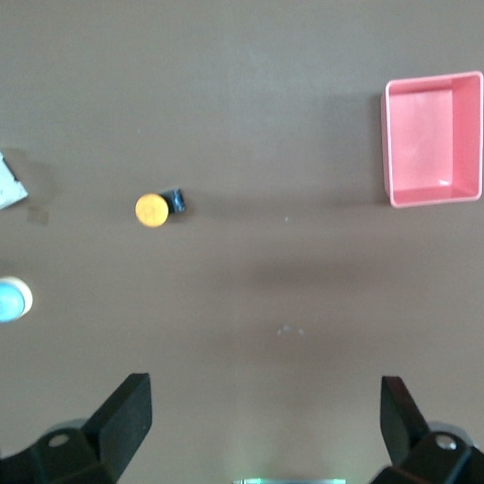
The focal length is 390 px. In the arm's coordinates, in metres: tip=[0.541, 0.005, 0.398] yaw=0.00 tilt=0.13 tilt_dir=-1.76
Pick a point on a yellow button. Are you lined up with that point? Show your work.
Yellow button: pixel (150, 209)
Spot straight below the gripper: (292, 218)
Offset right in the image: about -0.167 m
Offset up in the image: about 0.028 m
Image right, in the arm's axes = (cos(yaw), sin(yaw)) = (cos(0.00), sin(0.00)) = (1.000, 0.000)
Image up, in the arm's axes = (-sin(yaw), cos(yaw)) = (0.000, 1.000)
Move = offset right * image right + offset up * image up = -0.167 * (1.000, 0.000) + 0.028 * (0.000, 1.000) = (-0.167, 0.028) m
Target = tip + move = (0.541, 0.005) + (-0.167, 0.028) = (0.374, 0.033) m
Distance to move = sqrt((-0.167)^2 + 0.028^2) = 0.169 m
Lined up (within 0.02 m)? 0.169 >= 0.02, so no
